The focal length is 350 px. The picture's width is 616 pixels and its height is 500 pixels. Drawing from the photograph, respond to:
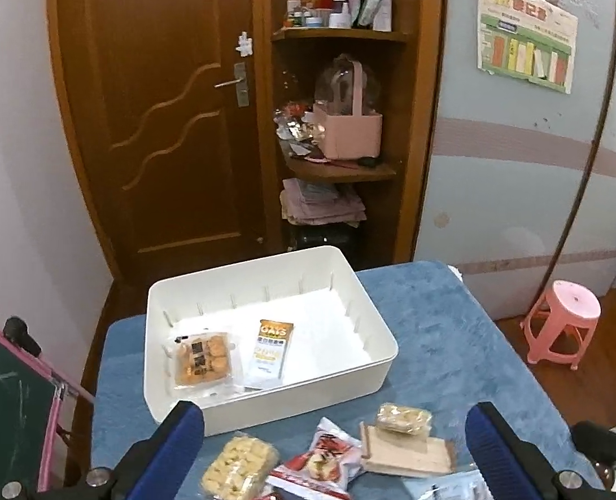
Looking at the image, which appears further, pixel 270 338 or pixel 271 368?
pixel 270 338

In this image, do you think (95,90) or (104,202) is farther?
(104,202)

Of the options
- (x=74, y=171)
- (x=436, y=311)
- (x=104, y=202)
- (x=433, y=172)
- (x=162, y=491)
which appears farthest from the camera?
(x=104, y=202)

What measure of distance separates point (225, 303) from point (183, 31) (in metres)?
1.16

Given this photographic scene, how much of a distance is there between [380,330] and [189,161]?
4.150ft

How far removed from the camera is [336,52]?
1.22 meters

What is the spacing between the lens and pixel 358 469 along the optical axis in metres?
0.32

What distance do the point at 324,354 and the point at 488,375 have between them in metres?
0.25

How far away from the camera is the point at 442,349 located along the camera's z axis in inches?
19.30

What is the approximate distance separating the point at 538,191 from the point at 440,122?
0.51m

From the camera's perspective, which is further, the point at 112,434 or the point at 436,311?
the point at 436,311

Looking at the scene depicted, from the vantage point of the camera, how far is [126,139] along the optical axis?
51.24 inches

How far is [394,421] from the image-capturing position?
0.33m

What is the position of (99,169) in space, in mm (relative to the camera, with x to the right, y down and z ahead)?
(-929, -401, 1335)

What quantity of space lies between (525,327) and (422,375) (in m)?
1.17

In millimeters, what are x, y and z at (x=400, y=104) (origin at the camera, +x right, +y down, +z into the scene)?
(238, -403, 861)

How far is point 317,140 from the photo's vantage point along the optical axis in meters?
1.14

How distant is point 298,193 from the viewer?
1.35 metres

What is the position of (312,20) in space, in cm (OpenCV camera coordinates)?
(0.1, -74.4, 93.8)

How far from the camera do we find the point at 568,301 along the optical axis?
1087 mm

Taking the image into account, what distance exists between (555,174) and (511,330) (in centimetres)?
75.2

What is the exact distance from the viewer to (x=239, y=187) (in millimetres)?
1545

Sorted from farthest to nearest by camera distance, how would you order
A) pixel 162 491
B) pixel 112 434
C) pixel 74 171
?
pixel 74 171, pixel 112 434, pixel 162 491
